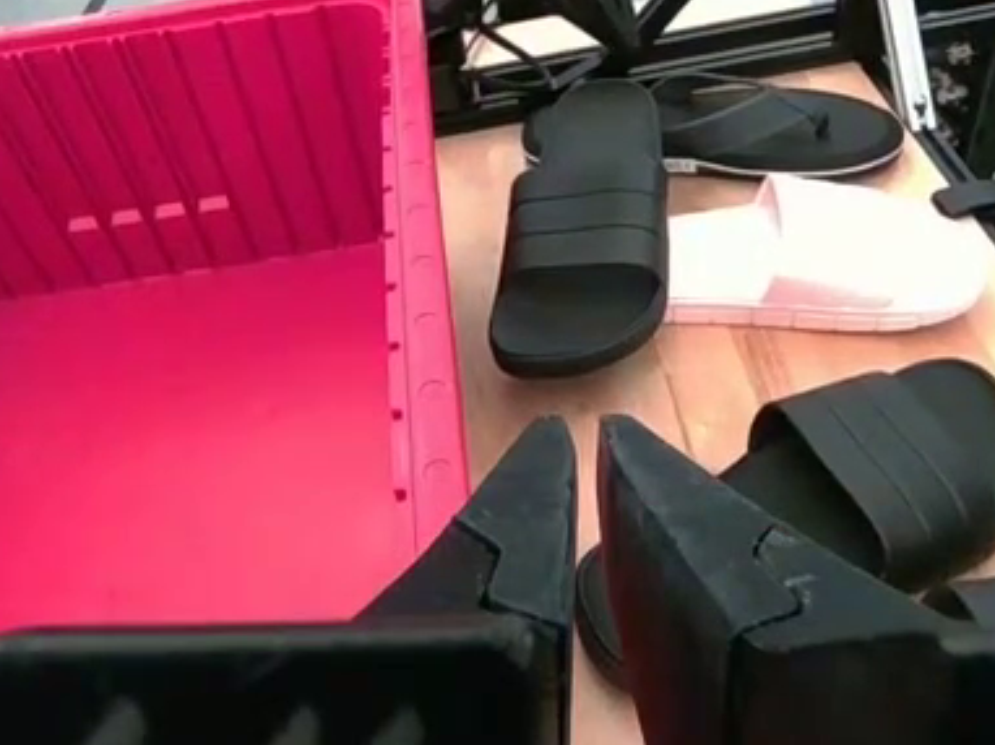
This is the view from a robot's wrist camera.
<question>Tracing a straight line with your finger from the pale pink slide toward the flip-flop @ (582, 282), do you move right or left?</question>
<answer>Left</answer>
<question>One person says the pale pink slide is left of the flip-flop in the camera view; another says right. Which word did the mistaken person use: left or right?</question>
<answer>Left</answer>
